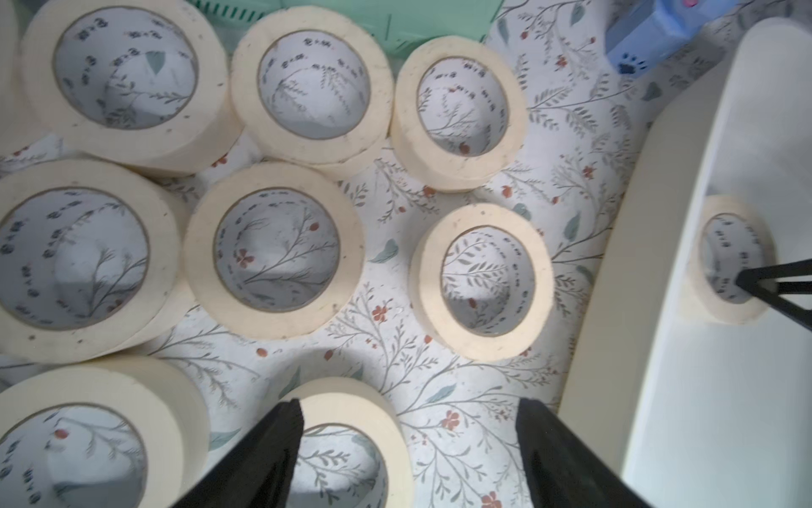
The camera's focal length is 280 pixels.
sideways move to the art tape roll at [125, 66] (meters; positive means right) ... -0.212
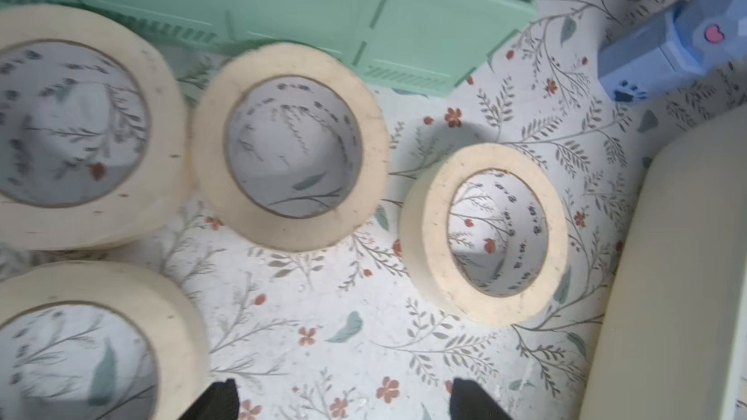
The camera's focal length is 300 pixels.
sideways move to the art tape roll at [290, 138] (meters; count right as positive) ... -0.034
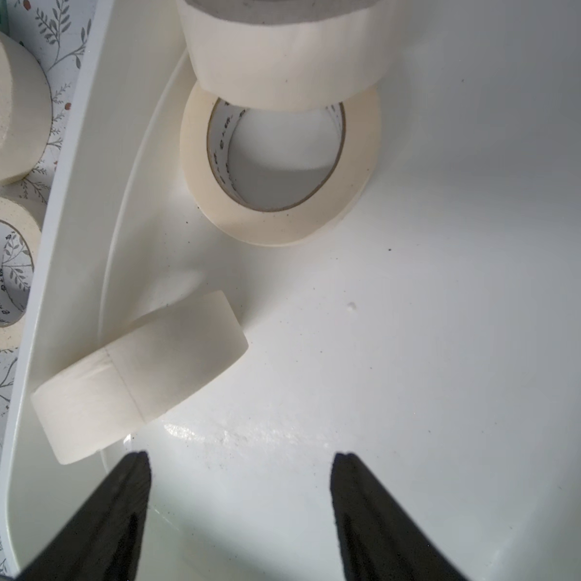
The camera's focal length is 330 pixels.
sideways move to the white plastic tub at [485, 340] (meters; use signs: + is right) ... 0.145
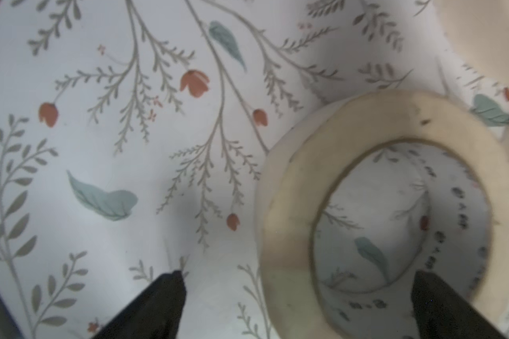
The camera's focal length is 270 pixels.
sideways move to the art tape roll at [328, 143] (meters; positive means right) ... 0.012
